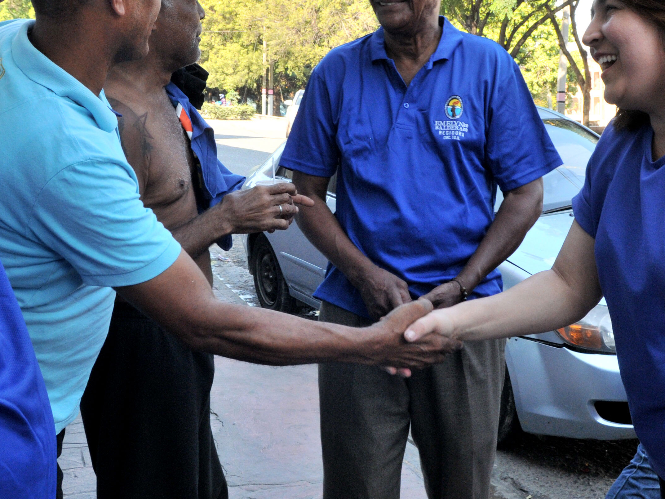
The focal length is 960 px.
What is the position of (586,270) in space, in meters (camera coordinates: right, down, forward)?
(0.64, 0.05, 2.41)

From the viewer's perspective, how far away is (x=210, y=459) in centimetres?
310

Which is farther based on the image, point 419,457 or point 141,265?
point 419,457

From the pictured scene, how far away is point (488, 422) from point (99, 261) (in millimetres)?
1486

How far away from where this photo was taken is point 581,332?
4.55 metres

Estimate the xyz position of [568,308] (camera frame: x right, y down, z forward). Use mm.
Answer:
(606, 149, 2482)

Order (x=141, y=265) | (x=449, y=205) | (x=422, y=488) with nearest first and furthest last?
1. (x=141, y=265)
2. (x=449, y=205)
3. (x=422, y=488)

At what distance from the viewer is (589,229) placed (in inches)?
92.0

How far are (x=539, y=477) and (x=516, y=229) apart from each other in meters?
2.38

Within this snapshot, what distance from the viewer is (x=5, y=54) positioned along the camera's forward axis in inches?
82.1

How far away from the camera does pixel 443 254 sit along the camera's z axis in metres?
2.91

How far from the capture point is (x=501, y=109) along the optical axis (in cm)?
299

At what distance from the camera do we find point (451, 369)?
287cm

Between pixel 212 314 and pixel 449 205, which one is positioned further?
pixel 449 205

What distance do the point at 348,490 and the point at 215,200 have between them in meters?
0.96

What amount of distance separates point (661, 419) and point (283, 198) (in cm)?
113

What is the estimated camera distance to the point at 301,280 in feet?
24.0

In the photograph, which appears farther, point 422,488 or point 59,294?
point 422,488

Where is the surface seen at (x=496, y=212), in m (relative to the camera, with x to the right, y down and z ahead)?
(0.55, -0.12, 3.23)

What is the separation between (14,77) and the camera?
1.97m

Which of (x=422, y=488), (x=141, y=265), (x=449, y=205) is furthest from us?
(x=422, y=488)

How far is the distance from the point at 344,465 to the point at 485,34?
80.6ft

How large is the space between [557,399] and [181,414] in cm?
251
